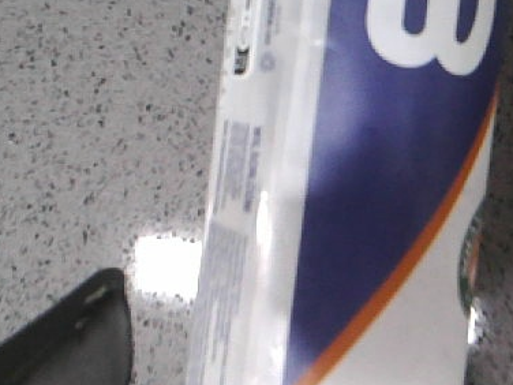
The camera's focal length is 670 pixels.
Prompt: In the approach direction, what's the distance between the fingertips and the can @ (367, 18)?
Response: 4.9 cm

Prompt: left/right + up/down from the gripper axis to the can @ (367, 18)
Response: right 0.3 cm, then up 4.2 cm

